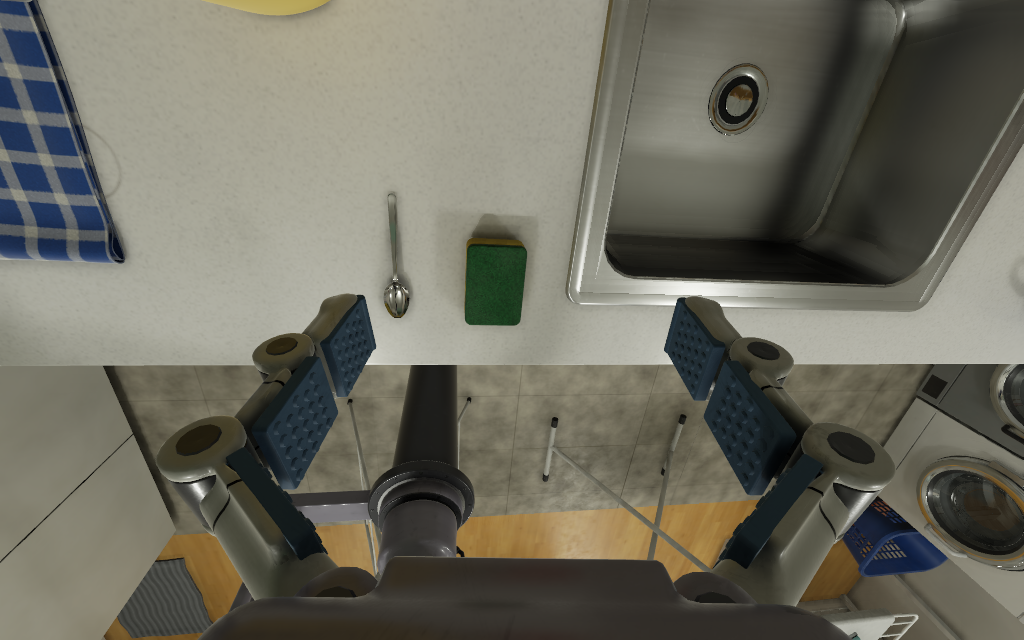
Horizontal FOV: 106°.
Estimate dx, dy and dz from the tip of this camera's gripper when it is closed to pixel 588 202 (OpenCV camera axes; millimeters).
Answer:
(82, -130, 291)

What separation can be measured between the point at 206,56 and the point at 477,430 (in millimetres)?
1581

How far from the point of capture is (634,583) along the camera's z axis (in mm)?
50

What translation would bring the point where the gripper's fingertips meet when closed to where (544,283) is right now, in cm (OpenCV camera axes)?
(3.6, -4.5, 33.2)

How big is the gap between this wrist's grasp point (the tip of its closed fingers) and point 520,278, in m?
0.295

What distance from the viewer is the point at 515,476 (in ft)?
6.234

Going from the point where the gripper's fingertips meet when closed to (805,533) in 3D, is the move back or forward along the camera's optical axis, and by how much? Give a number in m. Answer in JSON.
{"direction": "back", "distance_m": 0.070}

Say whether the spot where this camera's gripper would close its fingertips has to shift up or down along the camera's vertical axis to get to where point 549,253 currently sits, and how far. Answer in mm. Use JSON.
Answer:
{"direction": "up", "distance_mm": 78}

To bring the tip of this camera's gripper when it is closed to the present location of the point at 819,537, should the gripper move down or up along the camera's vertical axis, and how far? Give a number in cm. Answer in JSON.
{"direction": "down", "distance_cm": 3.9}

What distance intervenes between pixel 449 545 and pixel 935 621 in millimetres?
3490

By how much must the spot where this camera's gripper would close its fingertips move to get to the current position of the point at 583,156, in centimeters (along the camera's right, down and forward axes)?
(7.3, -17.4, 27.3)

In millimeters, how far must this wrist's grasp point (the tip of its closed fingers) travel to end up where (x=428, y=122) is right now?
320

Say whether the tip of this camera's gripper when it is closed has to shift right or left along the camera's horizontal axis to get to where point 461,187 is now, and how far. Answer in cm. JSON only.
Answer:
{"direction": "left", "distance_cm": 5.6}

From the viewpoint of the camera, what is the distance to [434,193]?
41.0 cm

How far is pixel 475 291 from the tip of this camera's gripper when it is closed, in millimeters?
296

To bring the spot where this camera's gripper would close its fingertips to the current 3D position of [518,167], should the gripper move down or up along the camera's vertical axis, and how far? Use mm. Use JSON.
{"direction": "up", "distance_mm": 161}

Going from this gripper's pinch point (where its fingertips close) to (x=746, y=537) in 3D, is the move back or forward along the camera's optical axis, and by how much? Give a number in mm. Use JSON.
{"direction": "back", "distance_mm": 75}

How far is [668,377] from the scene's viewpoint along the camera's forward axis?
68.74 inches

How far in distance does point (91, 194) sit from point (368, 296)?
0.851 ft

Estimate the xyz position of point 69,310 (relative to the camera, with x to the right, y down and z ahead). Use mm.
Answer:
(-471, -10, 415)
